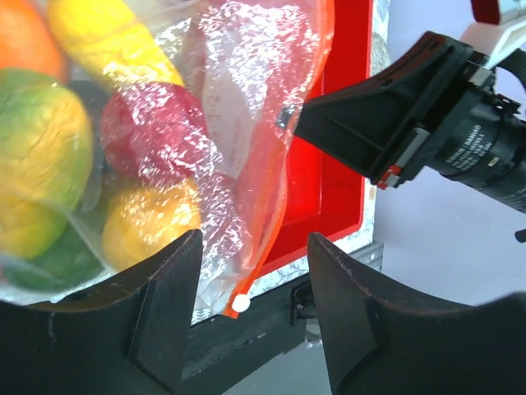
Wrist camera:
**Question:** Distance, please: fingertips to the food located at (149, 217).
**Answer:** 7.9 cm.

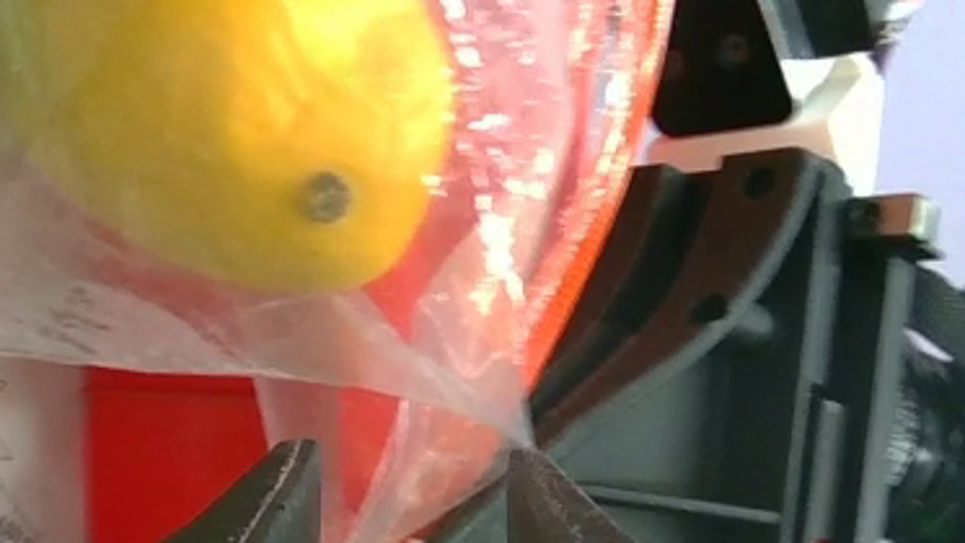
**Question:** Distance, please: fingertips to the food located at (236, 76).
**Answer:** 6.3 cm.

